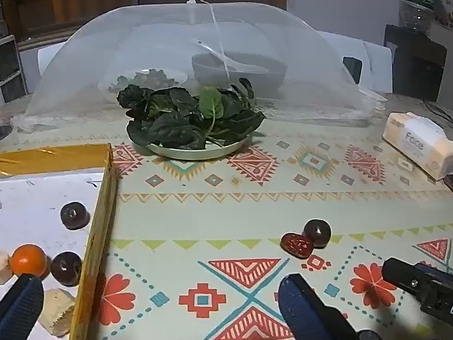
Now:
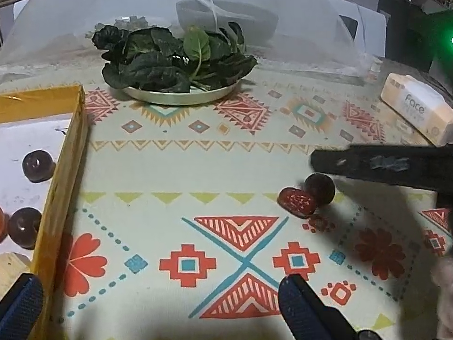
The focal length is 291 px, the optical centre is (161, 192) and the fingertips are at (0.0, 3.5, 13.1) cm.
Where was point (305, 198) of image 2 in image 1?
[303, 242]
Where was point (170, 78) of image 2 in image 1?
[188, 136]
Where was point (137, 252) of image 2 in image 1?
[160, 289]
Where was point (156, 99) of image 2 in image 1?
[176, 155]
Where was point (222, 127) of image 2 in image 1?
[234, 179]
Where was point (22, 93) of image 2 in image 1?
[56, 148]
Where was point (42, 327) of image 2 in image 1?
out of view
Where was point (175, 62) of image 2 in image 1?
[192, 120]
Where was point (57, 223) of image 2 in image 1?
[95, 266]
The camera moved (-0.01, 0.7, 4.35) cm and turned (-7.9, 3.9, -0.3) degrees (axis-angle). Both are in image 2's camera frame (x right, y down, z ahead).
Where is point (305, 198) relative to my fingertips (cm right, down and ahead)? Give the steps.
Match in image 1: (303, 242)
Lens distortion: too large to triangulate
Depth ~ 20.6 cm
Right of the camera ~ 11.1 cm
Down from the camera ~ 0.5 cm
From the fingertips = (right, down, depth) - fingertips = (11.1, 0.5, 20.6) - (0.0, 3.5, 13.1) = (11.1, -3.0, 7.5) cm
Would closing now pinch that exact spot? no
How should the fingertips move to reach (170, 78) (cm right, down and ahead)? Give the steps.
Match in image 1: (188, 136)
Lens distortion: too large to triangulate
Depth ~ 30.9 cm
Right of the camera ~ 1.0 cm
Down from the camera ~ -12.8 cm
From the fingertips = (right, down, depth) - fingertips = (1.0, -12.8, 30.9) - (0.0, 3.5, 13.1) = (1.0, -16.3, 17.8) cm
Would closing now pinch that exact spot? no
